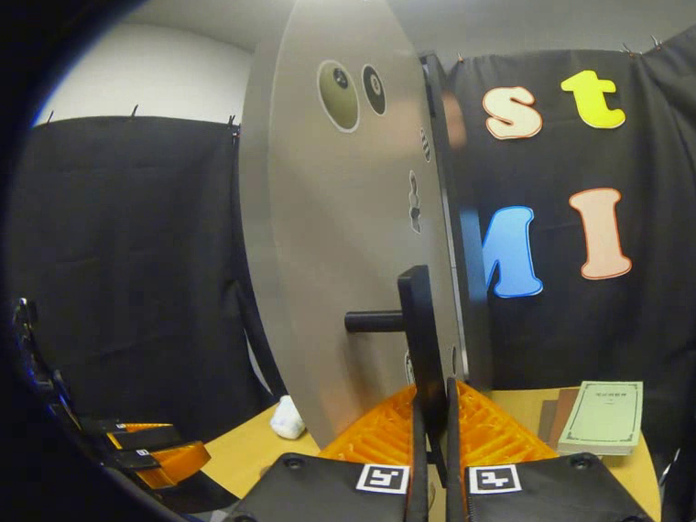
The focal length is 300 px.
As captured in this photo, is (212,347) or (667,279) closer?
(667,279)

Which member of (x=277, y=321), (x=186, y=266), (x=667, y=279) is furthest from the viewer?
(x=186, y=266)

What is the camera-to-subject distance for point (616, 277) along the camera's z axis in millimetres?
615

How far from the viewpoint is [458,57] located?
0.822 metres

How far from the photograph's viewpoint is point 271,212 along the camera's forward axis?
103 mm

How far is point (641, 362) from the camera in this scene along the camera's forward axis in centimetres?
54.1

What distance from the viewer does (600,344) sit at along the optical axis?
0.645 meters

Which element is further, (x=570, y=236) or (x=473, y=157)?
(x=473, y=157)

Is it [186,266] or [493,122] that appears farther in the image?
[186,266]

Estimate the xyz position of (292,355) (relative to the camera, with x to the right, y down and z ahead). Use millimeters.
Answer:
(-23, 40, 108)

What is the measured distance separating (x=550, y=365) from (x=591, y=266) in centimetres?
40.0

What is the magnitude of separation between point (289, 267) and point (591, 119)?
1.083 meters

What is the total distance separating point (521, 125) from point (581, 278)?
0.606 m

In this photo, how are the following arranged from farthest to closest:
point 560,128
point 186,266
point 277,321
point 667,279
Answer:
1. point 186,266
2. point 560,128
3. point 667,279
4. point 277,321

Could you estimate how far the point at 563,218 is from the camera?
2.302ft

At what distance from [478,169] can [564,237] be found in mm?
367

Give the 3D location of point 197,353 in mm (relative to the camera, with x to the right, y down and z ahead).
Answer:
(-622, 387, 1002)

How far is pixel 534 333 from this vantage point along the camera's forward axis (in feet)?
2.506

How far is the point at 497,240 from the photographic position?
80.3 centimetres

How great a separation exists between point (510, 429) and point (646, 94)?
1250mm

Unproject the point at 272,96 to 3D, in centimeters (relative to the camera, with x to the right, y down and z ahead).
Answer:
(-3.6, -7.2, 9.9)

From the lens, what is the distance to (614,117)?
56.5 cm

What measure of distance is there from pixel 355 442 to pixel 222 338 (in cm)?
108.4
